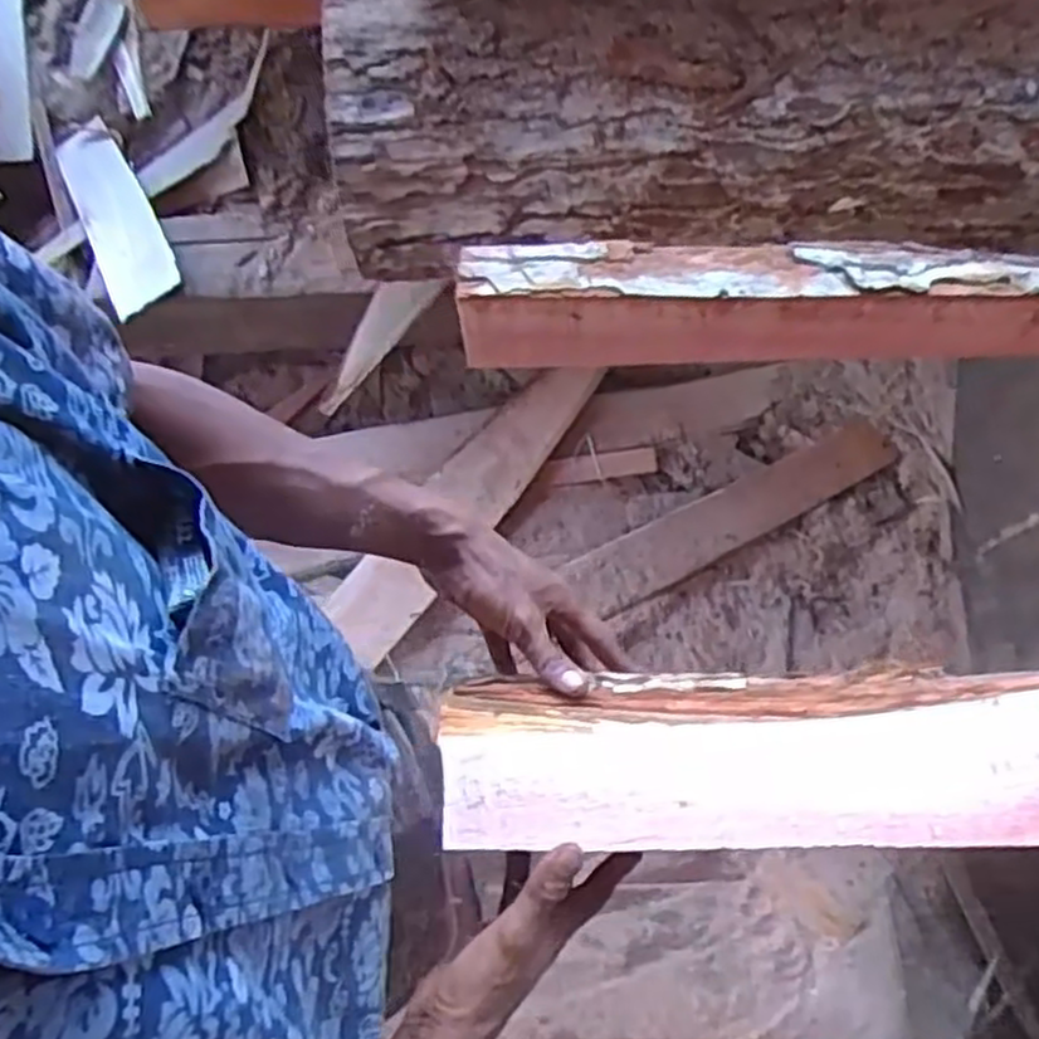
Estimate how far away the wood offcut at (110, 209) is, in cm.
138.4
